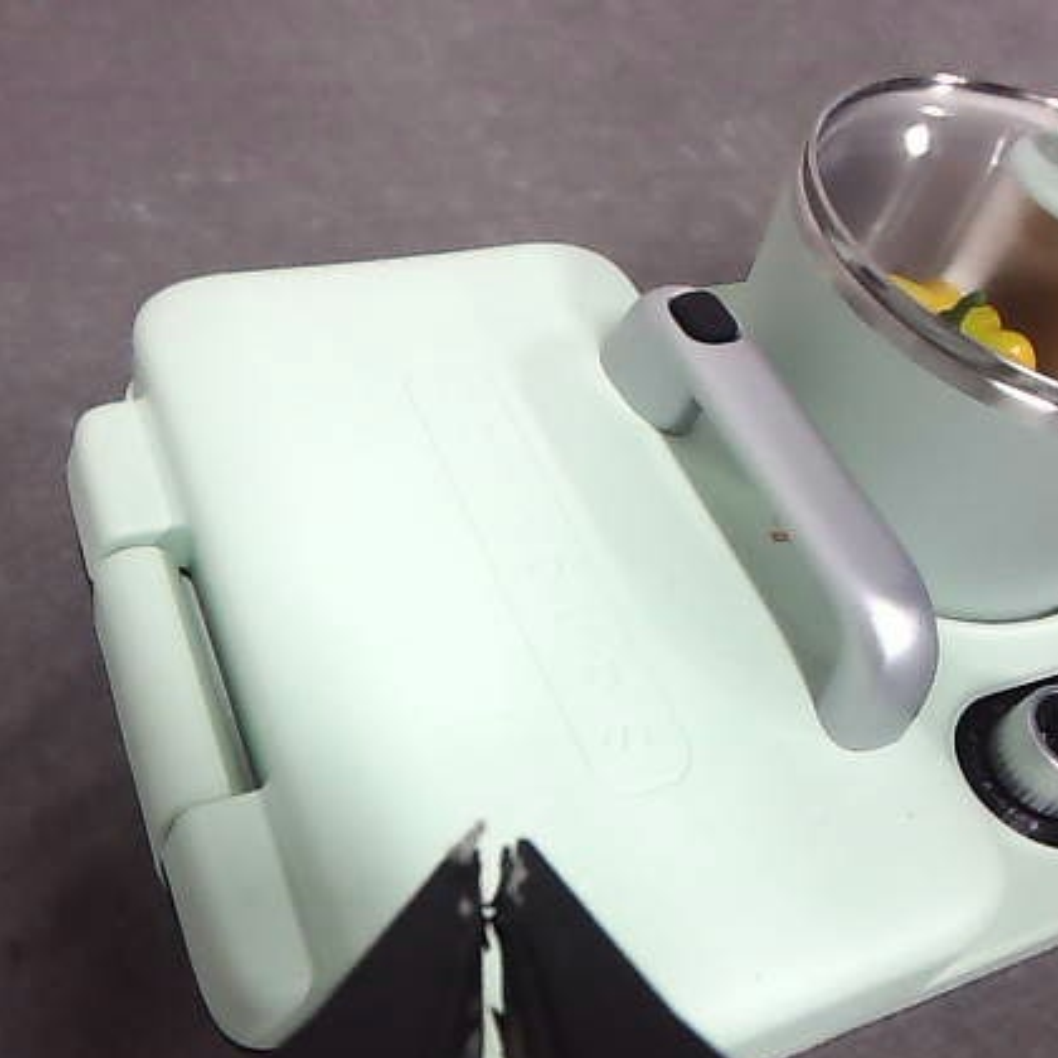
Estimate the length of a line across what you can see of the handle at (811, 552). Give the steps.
True size ≈ 13.6 cm
Edge pixels: (652, 293), (913, 718)
Size in pixels = √((913 − 652)² + (718 − 293)²) = 499 px
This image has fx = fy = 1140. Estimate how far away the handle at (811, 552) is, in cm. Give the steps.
Depth = focal length × true size ÷ size in pixels = 1140 × 13.6 ÷ 499 = 31.1 cm
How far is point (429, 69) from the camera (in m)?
0.602
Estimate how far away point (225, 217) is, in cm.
50.1
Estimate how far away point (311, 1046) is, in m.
0.082
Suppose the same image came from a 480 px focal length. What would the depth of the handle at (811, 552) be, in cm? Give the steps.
Depth = focal length × true size ÷ size in pixels = 480 × 13.6 ÷ 499 = 13.1 cm
